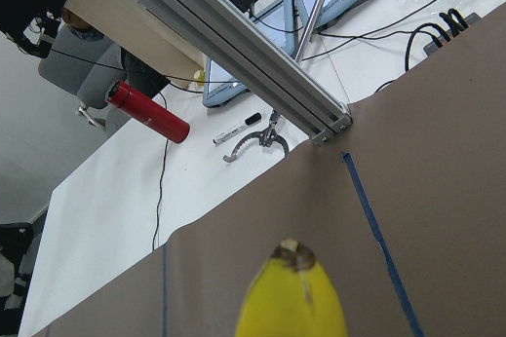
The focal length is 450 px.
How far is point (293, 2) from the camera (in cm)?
110.1
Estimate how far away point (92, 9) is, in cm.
114.2
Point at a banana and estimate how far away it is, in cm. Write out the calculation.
Position in the image: (291, 331)
Edge pixels: (242, 306), (340, 306)
Size in the image = 340 - 242 = 98 px
True size ≈ 3.1 cm
Depth = focal length × true size / size in the image = 450 × 3.1 / 98 = 14.2 cm
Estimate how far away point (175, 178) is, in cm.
113.2
